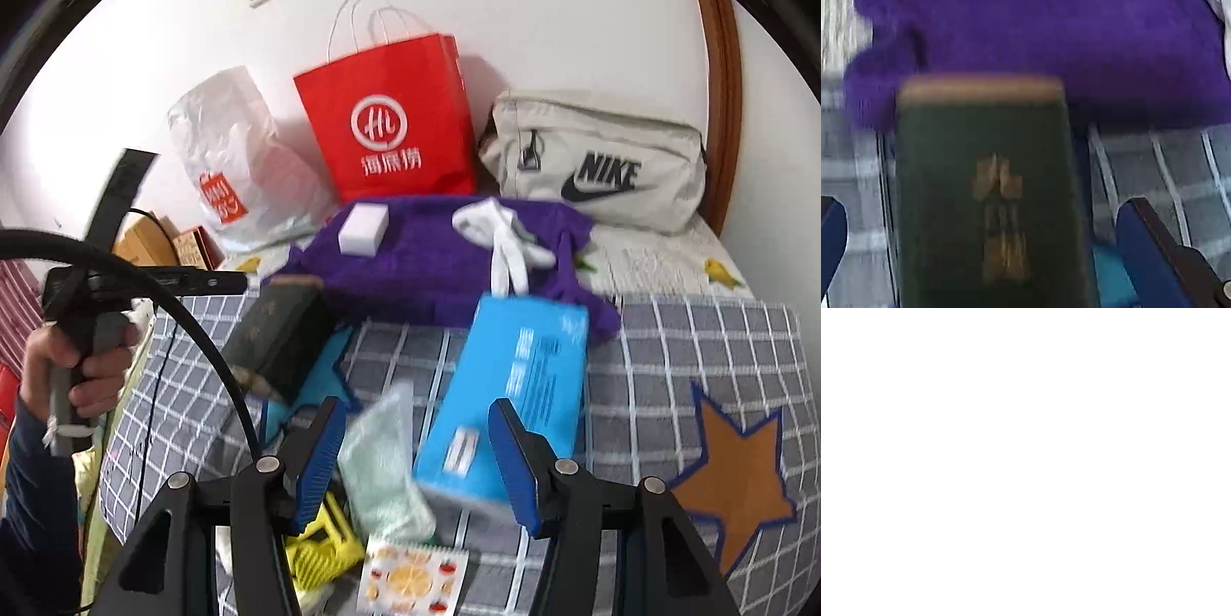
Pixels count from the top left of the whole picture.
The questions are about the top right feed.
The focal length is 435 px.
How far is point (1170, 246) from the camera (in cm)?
8.7
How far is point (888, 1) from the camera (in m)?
0.235
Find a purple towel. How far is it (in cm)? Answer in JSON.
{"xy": [1059, 31], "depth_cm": 29.1}
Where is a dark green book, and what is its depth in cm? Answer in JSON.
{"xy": [992, 215], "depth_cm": 16.5}
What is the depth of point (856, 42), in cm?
27.3
